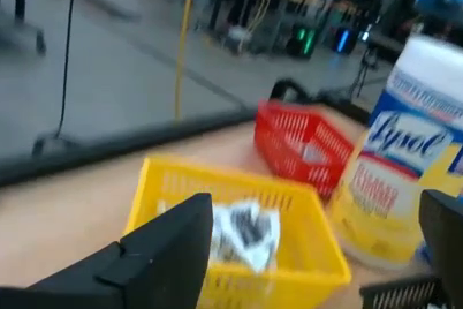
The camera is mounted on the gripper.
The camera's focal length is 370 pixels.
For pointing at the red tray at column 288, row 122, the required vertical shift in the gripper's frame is down.
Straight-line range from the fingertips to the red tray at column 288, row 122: 42.9 centimetres.
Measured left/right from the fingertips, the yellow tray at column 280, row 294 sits 1.0 centimetres left.
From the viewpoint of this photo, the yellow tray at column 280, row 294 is 24.5 centimetres away.
